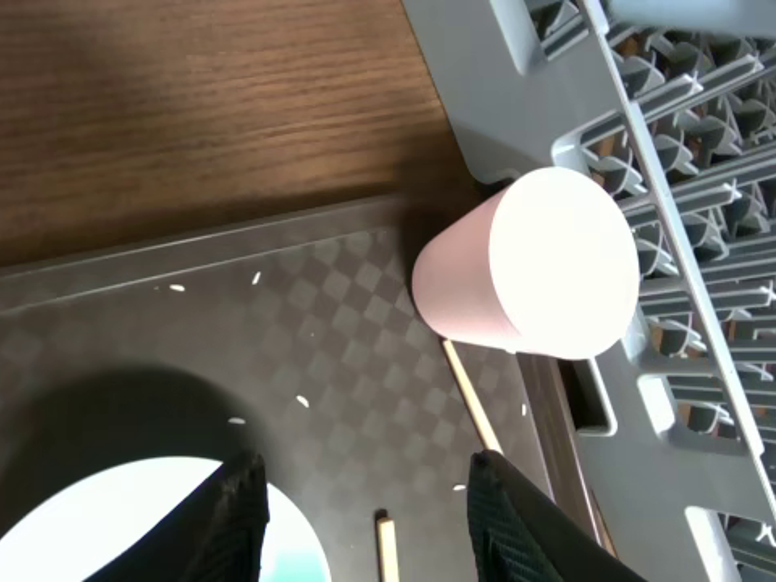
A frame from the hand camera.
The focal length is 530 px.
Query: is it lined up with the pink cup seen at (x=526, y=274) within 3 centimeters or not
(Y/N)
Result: N.
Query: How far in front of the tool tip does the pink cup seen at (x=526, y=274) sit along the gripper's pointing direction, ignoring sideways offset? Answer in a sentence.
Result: The forward distance from the fingertips along the gripper's pointing direction to the pink cup seen at (x=526, y=274) is 4 inches.
